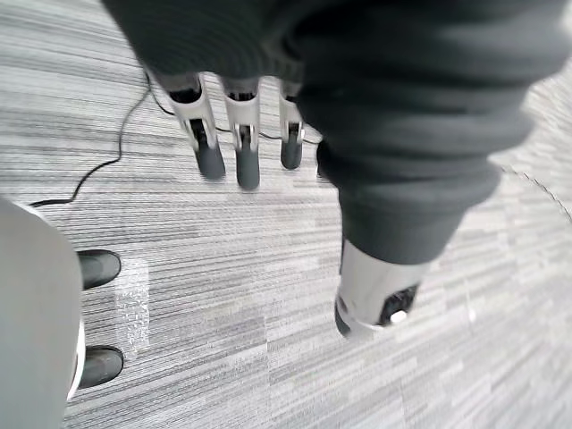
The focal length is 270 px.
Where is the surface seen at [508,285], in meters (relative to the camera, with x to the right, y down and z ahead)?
(1.040, 0.312, 1.296)

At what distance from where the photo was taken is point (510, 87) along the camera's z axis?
0.227 feet

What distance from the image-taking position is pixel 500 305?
123.6 cm

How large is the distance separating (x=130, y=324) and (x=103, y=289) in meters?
0.088

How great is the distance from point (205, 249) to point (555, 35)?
2.044ft

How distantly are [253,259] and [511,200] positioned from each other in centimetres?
143.9

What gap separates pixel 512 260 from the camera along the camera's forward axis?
1.341m

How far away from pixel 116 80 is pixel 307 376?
817mm

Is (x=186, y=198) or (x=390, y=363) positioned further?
(x=390, y=363)

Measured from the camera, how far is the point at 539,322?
145.1cm

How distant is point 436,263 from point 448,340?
0.971 ft

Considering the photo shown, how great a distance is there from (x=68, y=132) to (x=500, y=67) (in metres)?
0.664

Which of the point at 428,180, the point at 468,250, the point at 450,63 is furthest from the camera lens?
the point at 468,250

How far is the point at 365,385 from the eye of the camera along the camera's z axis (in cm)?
79.7

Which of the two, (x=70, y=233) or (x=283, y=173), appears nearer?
(x=70, y=233)

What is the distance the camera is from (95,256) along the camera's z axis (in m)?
0.509

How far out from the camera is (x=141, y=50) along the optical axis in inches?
2.95

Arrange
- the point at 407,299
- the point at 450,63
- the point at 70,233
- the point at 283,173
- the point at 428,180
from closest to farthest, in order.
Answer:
the point at 450,63 < the point at 428,180 < the point at 407,299 < the point at 70,233 < the point at 283,173

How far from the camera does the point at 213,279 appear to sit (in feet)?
2.037

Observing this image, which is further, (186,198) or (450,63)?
(186,198)

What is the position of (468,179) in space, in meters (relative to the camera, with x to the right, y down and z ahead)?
(0.060, -0.014, 0.092)

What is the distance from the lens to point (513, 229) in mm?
1369

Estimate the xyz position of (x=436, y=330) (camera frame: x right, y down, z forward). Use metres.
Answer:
(0.527, 0.399, 0.983)
